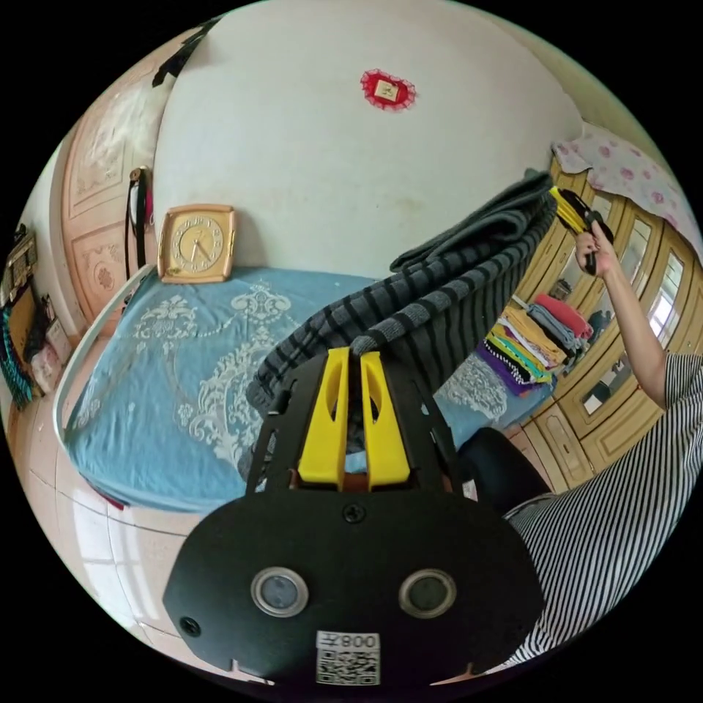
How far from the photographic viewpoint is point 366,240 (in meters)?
1.152

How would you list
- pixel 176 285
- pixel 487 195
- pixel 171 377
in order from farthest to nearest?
1. pixel 487 195
2. pixel 176 285
3. pixel 171 377

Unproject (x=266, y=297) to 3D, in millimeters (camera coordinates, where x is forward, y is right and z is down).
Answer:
(885, -398, -280)

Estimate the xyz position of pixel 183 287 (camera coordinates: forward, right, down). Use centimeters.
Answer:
(76.8, -82.9, -34.6)

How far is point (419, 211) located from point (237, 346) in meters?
1.304

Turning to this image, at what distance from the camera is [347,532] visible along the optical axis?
43mm

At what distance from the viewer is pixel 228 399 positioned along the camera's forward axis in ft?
1.665

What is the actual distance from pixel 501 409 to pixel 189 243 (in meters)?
1.687

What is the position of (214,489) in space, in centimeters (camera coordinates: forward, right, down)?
(35.2, -32.0, 30.3)

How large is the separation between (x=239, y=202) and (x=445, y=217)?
129.7 centimetres

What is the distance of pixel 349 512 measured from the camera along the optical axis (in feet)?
0.161

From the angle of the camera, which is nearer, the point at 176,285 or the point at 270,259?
the point at 176,285

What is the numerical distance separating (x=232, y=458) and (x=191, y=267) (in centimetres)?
95.7

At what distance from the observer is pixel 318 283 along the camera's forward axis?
1.090 metres

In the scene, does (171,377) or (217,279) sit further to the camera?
(217,279)

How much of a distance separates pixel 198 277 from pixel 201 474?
3.025ft

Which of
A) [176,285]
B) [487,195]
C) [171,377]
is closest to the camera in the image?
[171,377]

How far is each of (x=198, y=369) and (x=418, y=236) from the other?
4.740 ft

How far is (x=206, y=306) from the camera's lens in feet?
2.415

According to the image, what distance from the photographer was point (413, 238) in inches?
48.11

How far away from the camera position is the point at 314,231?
1.020m

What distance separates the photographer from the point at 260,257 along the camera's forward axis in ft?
3.359
